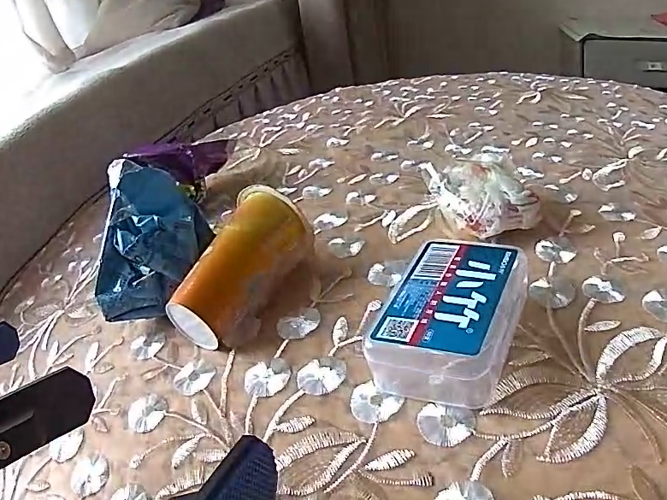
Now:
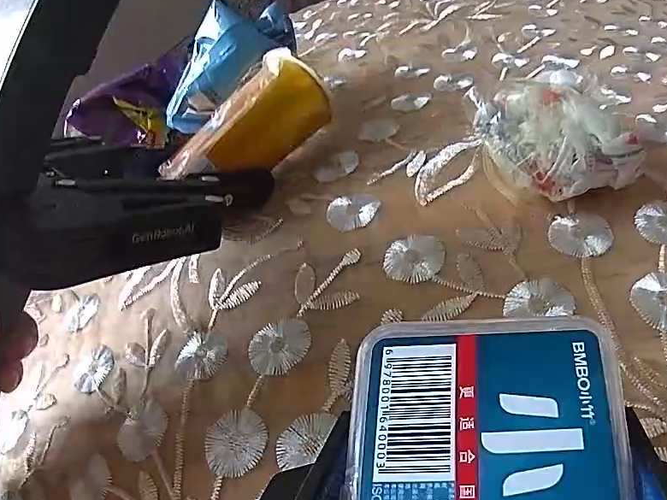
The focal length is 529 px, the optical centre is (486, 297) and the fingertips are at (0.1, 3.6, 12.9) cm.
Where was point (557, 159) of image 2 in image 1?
[482, 208]
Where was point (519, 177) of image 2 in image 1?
[458, 222]
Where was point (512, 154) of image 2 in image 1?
[454, 207]
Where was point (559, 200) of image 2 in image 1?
[484, 237]
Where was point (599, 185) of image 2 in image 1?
[513, 227]
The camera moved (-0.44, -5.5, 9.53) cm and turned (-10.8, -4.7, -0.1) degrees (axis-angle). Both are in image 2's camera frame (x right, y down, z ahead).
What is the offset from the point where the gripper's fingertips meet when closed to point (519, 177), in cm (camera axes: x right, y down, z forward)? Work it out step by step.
Match in image 1: (458, 222)
Lens distortion: small
Without the rotation = (458, 222) rotated by (10.8, 4.7, 0.1) degrees = (501, 116)
Disparity in y = 116 - 177 = -61 px
Pixels from centre = 116 - 297 = -181 px
Depth = (focal length * move down - pixels from centre * move ahead) / disparity = (529 * (-5.5) - (-181) * 9.53) / (-61) = (-2909.5 - (-1724.93)) / (-61) = -1184.57 / (-61) = 19.4 cm
Right of the camera = (x - centre x) * depth / focal length = (519 - 486) * 19.4 / 529 = 1.2 cm
Down from the camera = (y - centre y) * depth / focal length = (177 - 297) * 19.4 / 529 = -4.4 cm
From the fingertips = (right, down, depth) - fingertips = (1.2, -4.4, 19.4) - (0.1, 3.6, 12.9) = (1.1, -8.0, 6.5) cm
Between the fingers? no
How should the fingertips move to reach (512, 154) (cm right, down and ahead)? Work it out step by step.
Match in image 1: (454, 207)
Lens distortion: small
Without the rotation = (454, 207) rotated by (10.8, 4.7, 0.1) degrees = (497, 100)
Disparity in y = 100 - 154 = -54 px
Pixels from centre = 100 - 297 = -197 px
Depth = (focal length * move down - pixels from centre * move ahead) / disparity = (529 * (-5.5) - (-197) * 9.53) / (-54) = (-2909.5 - (-1877.41)) / (-54) = -1032.09 / (-54) = 19.1 cm
Right of the camera = (x - centre x) * depth / focal length = (512 - 486) * 19.1 / 529 = 0.9 cm
Down from the camera = (y - centre y) * depth / focal length = (154 - 297) * 19.1 / 529 = -5.2 cm
From the fingertips = (right, down, depth) - fingertips = (0.9, -5.2, 19.1) - (0.1, 3.6, 12.9) = (0.8, -8.8, 6.2) cm
Between the fingers? no
